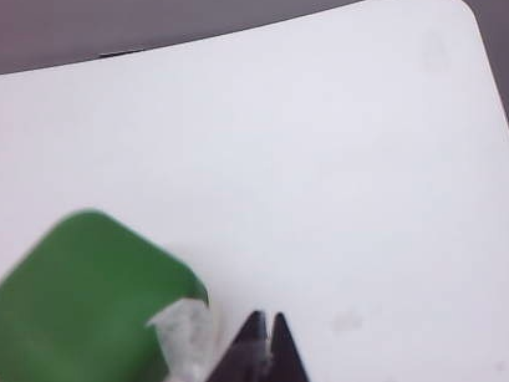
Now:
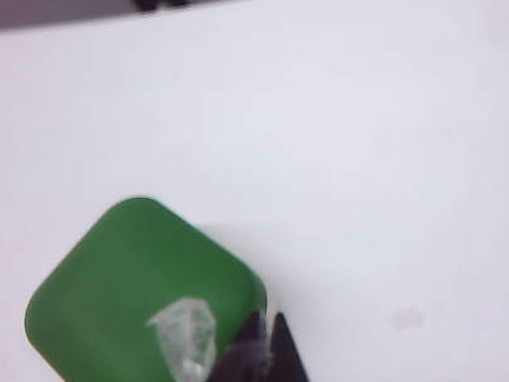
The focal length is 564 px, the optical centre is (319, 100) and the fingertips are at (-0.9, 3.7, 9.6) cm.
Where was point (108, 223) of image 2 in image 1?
[57, 234]
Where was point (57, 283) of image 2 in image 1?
[4, 293]
